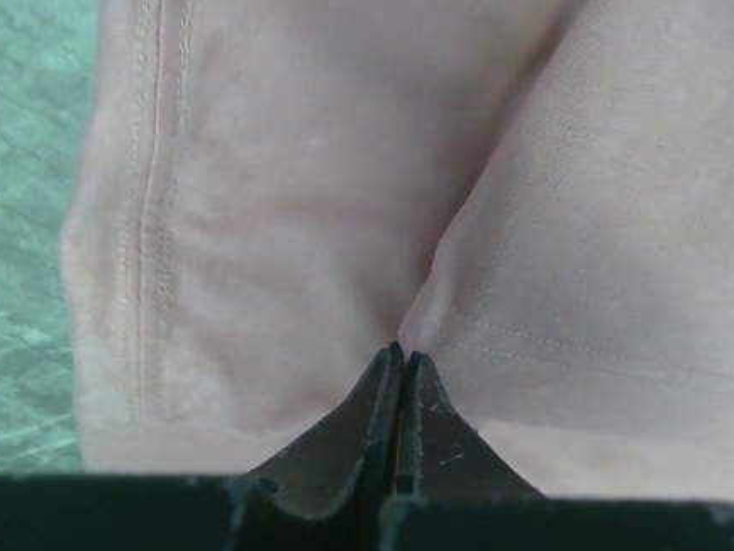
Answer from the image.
### Give me the range from the camera to the point at column 197, row 217. (Unit: centimeters) Roughly is fine.
15

### Is the point at column 73, row 229 more in the foreground than the point at column 695, row 14? True or false?
False

### Can you measure the point at column 11, row 129 to the point at column 695, row 14 (centimeters)? Roughly is fine.
14

